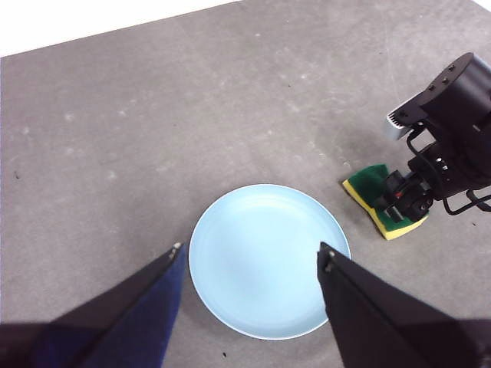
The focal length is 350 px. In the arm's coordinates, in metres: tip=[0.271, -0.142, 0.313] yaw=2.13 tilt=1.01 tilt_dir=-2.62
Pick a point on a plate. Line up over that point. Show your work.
Plate: pixel (268, 260)
Going straight down, the gripper lands: below the image
Offset right in the image ≈ 0.038 m
Offset up in the image ≈ 0.137 m
Image right, in the arm's axes = (cos(yaw), sin(yaw)) = (cos(2.13), sin(2.13)) = (-0.531, 0.848)
Image up, in the arm's axes = (-sin(yaw), cos(yaw)) = (-0.848, -0.531)
Move = offset right × image right + offset up × image up = 0.038 × (-0.531, 0.848) + 0.137 × (-0.848, -0.531) = (-0.136, -0.041) m
Goal = tip + move = (0.271, -0.142) + (-0.136, -0.041) = (0.135, -0.183) m
Distance to move = √((-0.136)² + (-0.041)²) = 0.142 m
Lined up to begin with (within 0.02 m)? 0.142 ≥ 0.02, so no
